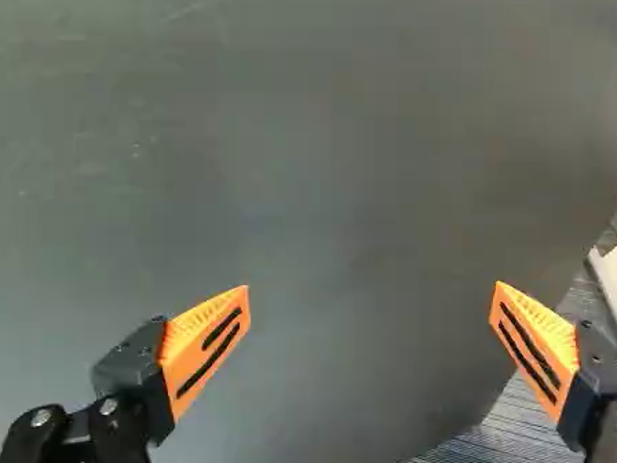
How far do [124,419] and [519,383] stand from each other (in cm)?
116.7

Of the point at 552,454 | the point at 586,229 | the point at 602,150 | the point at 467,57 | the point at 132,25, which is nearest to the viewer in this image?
the point at 132,25

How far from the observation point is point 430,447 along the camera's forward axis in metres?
0.84

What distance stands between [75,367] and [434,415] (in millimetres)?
670

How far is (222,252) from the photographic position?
0.887 ft

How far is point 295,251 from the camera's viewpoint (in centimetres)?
29.1

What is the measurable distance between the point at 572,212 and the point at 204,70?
0.45 metres

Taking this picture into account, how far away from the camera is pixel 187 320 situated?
0.500 ft

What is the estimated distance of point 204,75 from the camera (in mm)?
189

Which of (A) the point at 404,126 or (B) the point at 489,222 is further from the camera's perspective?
(B) the point at 489,222

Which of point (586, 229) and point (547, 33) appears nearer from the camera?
point (547, 33)

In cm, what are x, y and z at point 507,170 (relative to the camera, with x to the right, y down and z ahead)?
(19.8, -6.1, 30.0)

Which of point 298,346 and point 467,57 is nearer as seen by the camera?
point 467,57

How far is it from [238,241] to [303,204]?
2.27 inches

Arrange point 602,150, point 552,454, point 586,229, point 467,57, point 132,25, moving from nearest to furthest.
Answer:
1. point 132,25
2. point 467,57
3. point 602,150
4. point 586,229
5. point 552,454

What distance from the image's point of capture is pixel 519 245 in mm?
392

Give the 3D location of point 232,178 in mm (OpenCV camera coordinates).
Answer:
(-51, -36, 233)

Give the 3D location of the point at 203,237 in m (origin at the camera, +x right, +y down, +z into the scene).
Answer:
(-0.075, 0.004, 0.257)

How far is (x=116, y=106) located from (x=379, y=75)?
154 mm

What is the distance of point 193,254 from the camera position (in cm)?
26.4

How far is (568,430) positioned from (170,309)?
0.901ft

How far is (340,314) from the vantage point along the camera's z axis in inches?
14.55

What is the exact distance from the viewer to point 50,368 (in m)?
0.30
